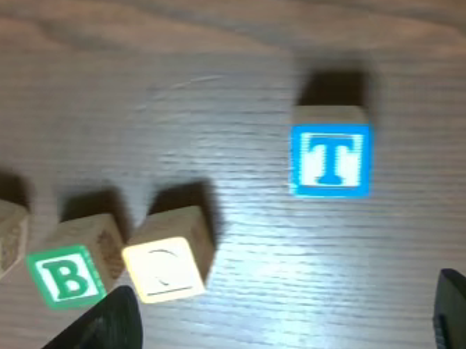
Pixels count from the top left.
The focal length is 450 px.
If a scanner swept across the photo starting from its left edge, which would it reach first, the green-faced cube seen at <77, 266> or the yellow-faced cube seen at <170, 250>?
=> the green-faced cube
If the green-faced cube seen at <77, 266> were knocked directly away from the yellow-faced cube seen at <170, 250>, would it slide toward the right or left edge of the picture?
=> left
